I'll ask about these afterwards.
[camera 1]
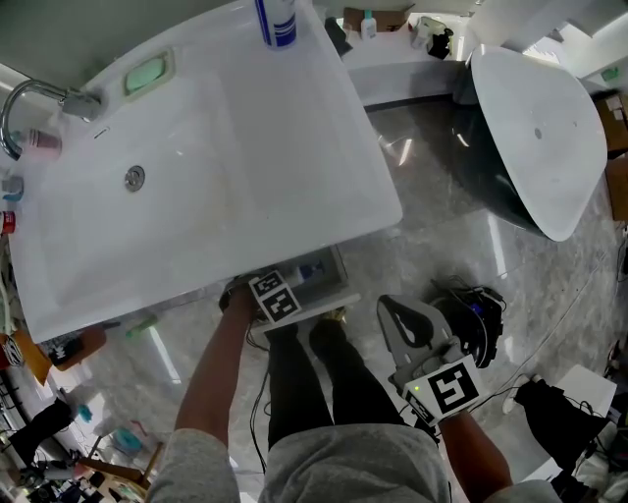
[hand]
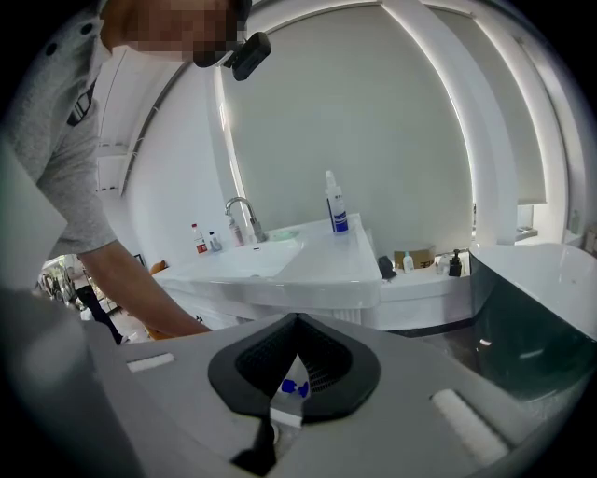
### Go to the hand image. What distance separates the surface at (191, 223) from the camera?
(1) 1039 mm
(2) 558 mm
1

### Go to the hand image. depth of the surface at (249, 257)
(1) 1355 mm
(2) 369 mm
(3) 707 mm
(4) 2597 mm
3

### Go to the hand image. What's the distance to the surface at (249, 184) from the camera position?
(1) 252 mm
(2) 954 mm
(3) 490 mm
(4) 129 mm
2

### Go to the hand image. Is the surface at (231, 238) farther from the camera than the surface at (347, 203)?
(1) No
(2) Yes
2

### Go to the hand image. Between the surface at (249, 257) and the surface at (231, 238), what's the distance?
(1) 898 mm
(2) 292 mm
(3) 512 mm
2

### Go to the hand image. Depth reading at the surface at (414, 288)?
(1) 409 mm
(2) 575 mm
2

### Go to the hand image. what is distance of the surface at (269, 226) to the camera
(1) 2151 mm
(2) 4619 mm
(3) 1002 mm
3

